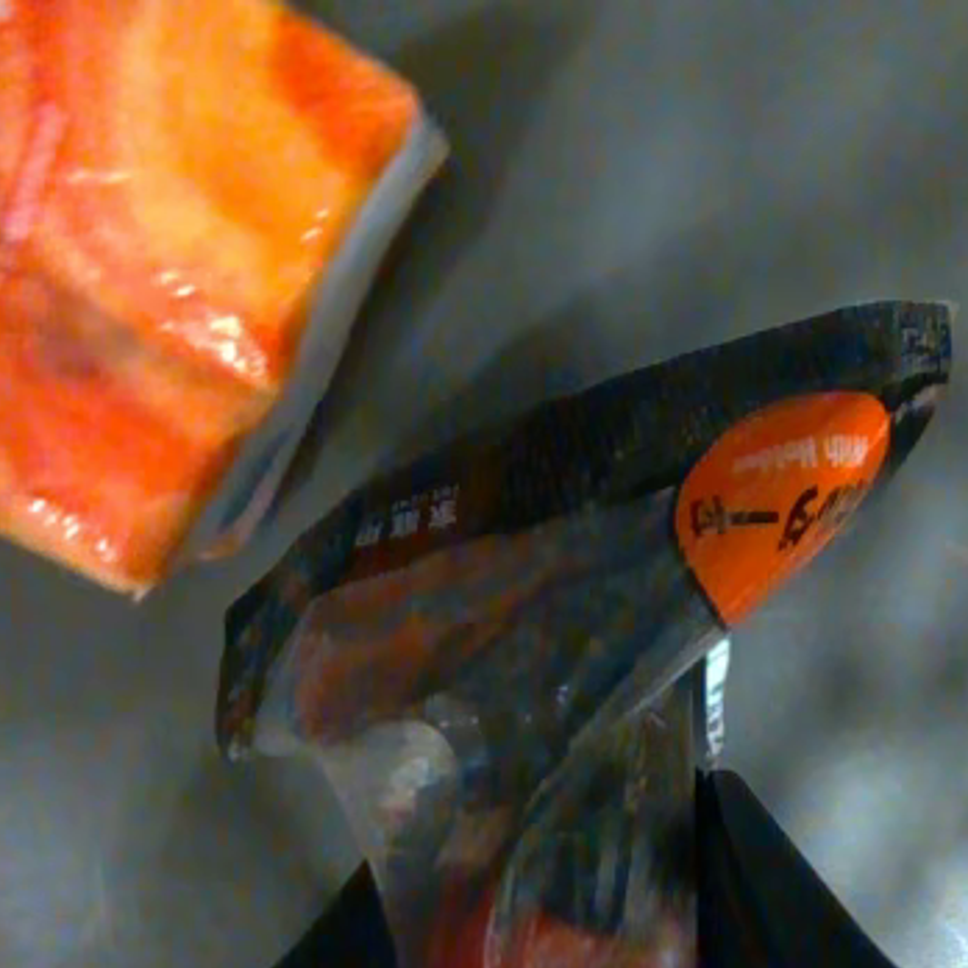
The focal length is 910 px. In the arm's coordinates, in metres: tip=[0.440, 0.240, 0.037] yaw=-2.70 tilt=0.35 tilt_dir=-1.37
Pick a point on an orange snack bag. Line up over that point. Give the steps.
Orange snack bag: at (54, 198)
Spot straight below the gripper: (572, 758)
Error right in the image ~ -0.043 m
Error up in the image ~ 0.060 m
Image right, in the arm's axes = (cos(yaw), sin(yaw)) = (cos(-2.70), sin(-2.70)) = (-0.904, -0.427)
Image up, in the arm's axes = (-sin(yaw), cos(yaw)) = (0.427, -0.904)
Move = error right * image right + error up * image up = -0.043 * (-0.904, -0.427) + 0.060 * (0.427, -0.904) = (0.064, -0.036) m
New position = tip + move = (0.440, 0.240) + (0.064, -0.036) = (0.504, 0.204) m
Length of the move = sqrt(0.064**2 + (-0.036)**2) = 0.073 m
Lined up already (within 0.02 m)? 0.073 >= 0.02, so no
